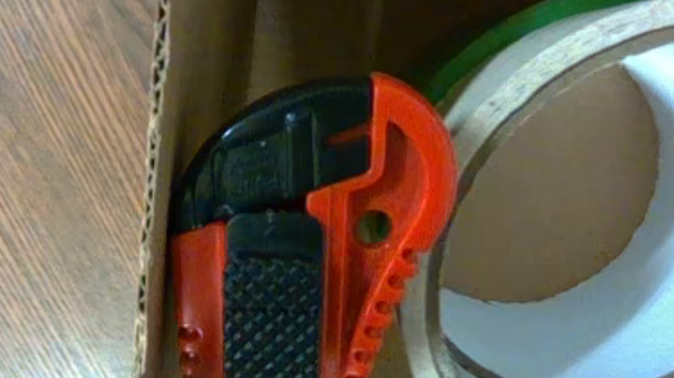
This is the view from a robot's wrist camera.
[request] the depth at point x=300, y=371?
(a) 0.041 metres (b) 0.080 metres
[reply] b
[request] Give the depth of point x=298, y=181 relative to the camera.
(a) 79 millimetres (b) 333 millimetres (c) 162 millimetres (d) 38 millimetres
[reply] a
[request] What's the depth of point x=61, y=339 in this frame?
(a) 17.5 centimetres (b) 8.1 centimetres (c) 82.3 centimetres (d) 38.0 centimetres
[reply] a
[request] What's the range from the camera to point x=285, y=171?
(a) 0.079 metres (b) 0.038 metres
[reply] a
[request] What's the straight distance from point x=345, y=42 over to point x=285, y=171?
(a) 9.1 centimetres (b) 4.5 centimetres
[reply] a
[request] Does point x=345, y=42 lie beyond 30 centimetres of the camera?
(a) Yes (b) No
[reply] b
